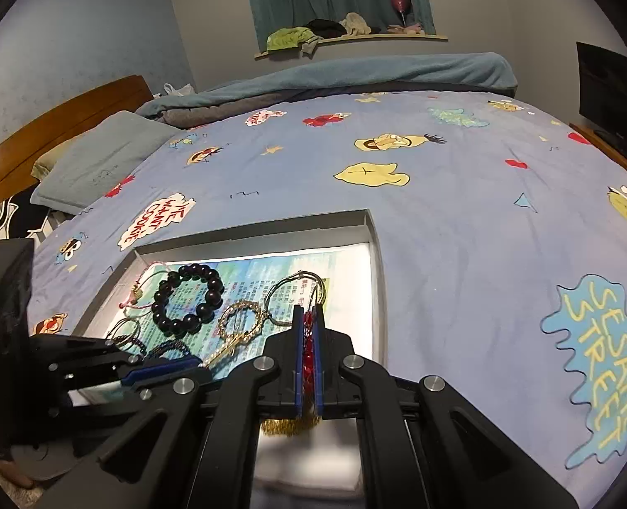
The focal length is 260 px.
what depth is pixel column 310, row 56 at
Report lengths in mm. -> 1640 mm
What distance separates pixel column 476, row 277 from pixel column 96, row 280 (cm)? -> 48 cm
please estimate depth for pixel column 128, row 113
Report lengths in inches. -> 35 in
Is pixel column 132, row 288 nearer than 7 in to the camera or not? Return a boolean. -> False
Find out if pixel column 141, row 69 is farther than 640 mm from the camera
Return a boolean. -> True
